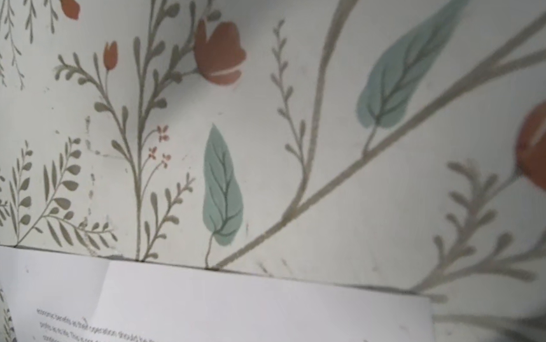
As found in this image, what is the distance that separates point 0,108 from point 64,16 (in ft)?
0.204

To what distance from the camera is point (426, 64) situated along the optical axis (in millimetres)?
86

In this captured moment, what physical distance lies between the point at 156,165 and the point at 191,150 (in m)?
0.016

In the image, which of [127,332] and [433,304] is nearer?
[433,304]

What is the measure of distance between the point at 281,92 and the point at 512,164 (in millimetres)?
48

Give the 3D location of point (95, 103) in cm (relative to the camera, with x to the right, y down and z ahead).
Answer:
(-6.0, -2.1, 13.9)

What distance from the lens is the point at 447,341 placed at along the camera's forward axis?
0.094 meters

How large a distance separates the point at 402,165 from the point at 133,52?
8.2 cm

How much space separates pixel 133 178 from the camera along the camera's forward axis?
5.38 inches

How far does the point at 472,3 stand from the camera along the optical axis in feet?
0.262

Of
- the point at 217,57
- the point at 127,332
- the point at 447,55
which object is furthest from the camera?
the point at 127,332

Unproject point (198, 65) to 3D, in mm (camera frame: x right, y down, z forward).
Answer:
(-21, -26, 114)

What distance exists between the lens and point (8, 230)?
192 millimetres

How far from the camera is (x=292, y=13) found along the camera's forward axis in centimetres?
9.7

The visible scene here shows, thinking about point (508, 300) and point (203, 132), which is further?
point (203, 132)

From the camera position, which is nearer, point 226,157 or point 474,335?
point 474,335

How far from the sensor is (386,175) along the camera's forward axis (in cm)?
9.4

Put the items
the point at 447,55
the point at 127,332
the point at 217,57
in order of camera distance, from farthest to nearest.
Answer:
the point at 127,332 > the point at 217,57 > the point at 447,55

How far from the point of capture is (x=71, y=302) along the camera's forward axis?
17.5 centimetres

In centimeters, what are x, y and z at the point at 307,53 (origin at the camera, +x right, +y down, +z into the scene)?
(0.7, -2.4, 9.7)

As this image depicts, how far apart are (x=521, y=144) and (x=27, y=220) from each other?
0.185m

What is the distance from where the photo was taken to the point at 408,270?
9.5 centimetres
